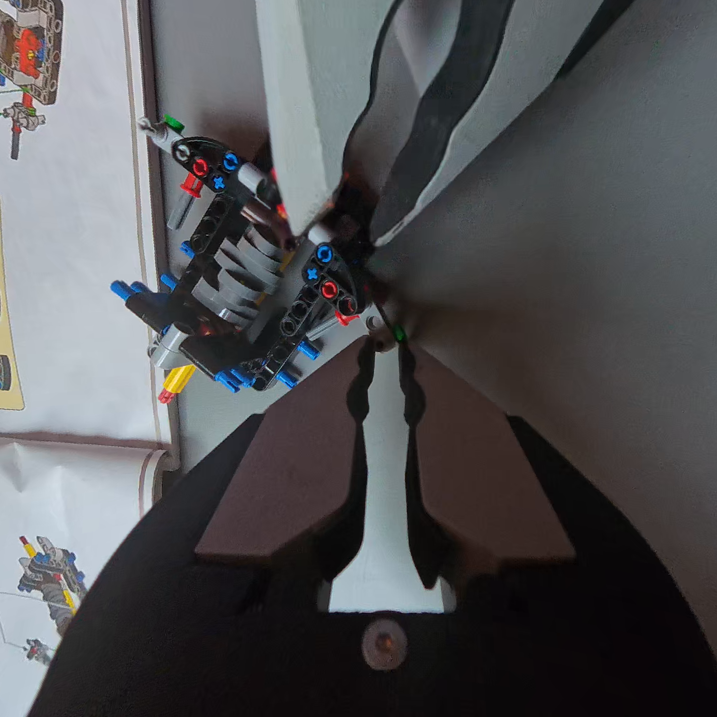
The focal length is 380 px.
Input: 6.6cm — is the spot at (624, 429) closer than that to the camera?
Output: no
